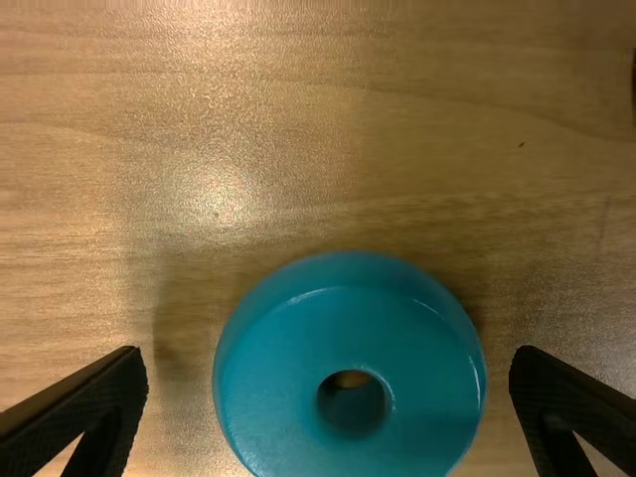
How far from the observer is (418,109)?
8.7cm

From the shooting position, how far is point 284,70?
85mm

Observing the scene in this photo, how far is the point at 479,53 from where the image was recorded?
85mm

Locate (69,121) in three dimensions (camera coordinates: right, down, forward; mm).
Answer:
(-58, -26, 88)

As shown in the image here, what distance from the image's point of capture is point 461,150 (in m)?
0.089

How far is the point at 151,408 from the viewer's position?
0.106 meters

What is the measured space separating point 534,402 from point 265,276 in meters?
0.063

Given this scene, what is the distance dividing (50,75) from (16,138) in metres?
0.017

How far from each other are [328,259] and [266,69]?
44mm

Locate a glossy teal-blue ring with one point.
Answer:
(287, 387)

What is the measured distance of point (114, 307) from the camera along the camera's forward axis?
98mm

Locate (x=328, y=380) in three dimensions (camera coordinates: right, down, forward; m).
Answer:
(0.002, 0.036, 0.098)

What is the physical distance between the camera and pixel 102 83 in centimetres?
8.6

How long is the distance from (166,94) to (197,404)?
0.080 m

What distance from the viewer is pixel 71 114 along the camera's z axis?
0.087 meters
